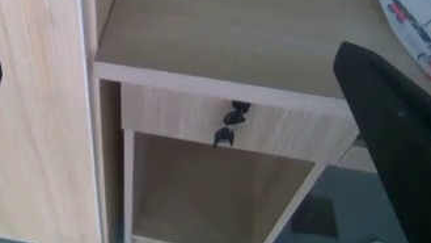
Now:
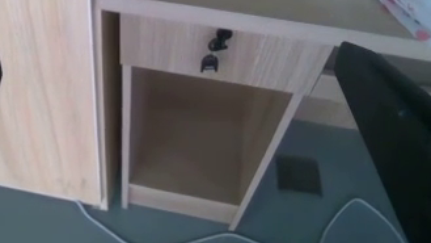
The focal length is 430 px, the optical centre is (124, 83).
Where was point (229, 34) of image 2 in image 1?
[247, 107]
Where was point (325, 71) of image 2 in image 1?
[355, 142]
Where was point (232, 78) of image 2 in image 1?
[249, 146]
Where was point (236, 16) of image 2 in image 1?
[255, 89]
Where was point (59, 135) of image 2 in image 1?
[55, 194]
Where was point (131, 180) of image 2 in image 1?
[135, 232]
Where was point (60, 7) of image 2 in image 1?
[52, 74]
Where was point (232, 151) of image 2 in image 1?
[242, 195]
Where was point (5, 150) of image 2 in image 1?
out of view
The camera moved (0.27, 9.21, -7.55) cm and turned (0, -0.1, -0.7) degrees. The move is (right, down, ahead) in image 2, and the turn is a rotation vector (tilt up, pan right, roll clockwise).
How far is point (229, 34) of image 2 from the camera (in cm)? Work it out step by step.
Same point in image 1: (247, 107)
Lens distortion: small
With the camera's turn undone = (247, 107) rotated by (0, 0.1, 0.7) degrees = (248, 109)
Disparity in y = 109 - 34 = 75 px
Pixels from centre = 109 - 83 = 26 px
Depth = (focal length · move down - pixels from centre · move ahead) / disparity = (430 · 9.21 - 26 · (-7.55)) / 75 = (3960.3 - (-196.3)) / 75 = 4156.6 / 75 = 55.4 cm
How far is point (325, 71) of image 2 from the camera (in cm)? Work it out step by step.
Same point in image 1: (355, 142)
Lens distortion: small
With the camera's turn undone = (355, 142) rotated by (0, 0.1, 0.7) degrees = (355, 145)
Disparity in y = 145 - 71 = 74 px
Pixels from centre = 145 - 83 = 62 px
Depth = (focal length · move down - pixels from centre · move ahead) / disparity = (430 · 9.21 - 62 · (-7.55)) / 74 = (3960.3 - (-468.1)) / 74 = 4428.4 / 74 = 59.8 cm
